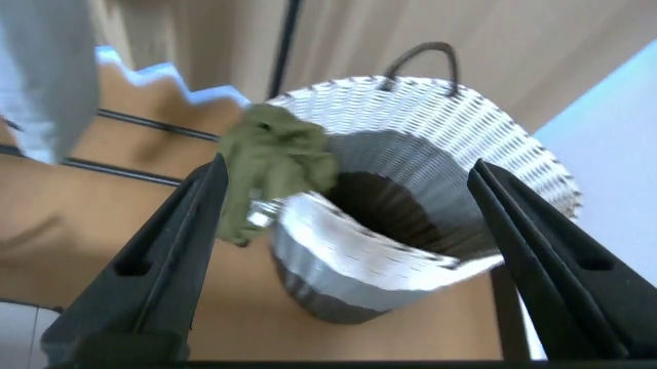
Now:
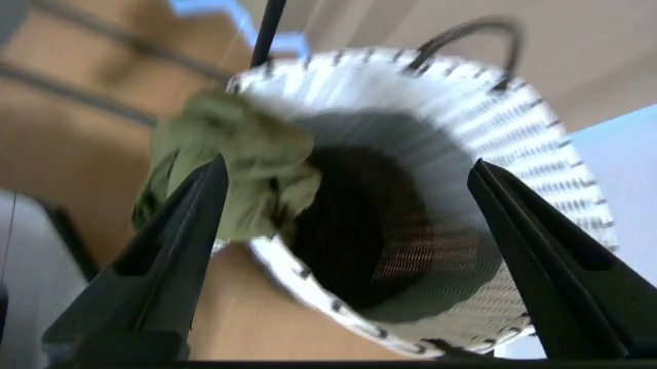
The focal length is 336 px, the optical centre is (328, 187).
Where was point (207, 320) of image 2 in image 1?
[251, 350]
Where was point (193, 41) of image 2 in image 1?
[208, 121]
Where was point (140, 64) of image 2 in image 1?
[169, 143]
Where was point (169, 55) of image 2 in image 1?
[192, 134]
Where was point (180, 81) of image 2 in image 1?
[201, 151]
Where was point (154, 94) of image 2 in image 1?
[182, 164]
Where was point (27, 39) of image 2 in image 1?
[83, 138]
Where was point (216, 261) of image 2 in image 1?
[251, 294]
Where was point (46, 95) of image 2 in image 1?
[99, 176]
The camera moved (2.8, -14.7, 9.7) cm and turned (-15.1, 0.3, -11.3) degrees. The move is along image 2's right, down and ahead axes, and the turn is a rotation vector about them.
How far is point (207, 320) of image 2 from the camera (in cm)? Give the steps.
Match in image 1: (251, 350)
Lens distortion: small
With the camera's turn undone = (251, 350) rotated by (15.1, -0.3, 11.3) degrees = (235, 235)
Disparity in y = 235 - 320 = -85 px
Pixels from centre = 235 - 187 = 48 px
Depth = (focal length × move down - pixels from centre × move ahead) / disparity = (336 × (-14.7) - 48 × 9.7) / (-85) = (-4939.2 - 465.6) / (-85) = -5404.8 / (-85) = 63.6 cm
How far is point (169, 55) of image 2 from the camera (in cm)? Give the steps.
Match in image 1: (192, 134)
Lens distortion: small
With the camera's turn undone = (192, 134) rotated by (15.1, -0.3, 11.3) degrees = (201, 8)
Disparity in y = 8 - 55 = -47 px
Pixels from centre = 8 - 187 = -179 px
Depth = (focal length × move down - pixels from centre × move ahead) / disparity = (336 × (-14.7) - (-179) × 9.7) / (-47) = (-4939.2 - (-1736.3)) / (-47) = -3202.9 / (-47) = 68.1 cm
